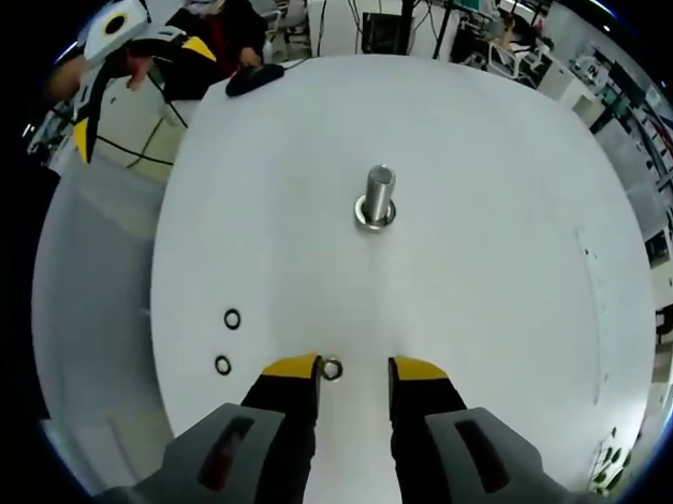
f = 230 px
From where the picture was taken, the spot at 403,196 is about 212 millimeters away.
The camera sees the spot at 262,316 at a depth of 180 millimeters.
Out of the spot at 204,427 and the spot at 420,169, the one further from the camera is the spot at 420,169.
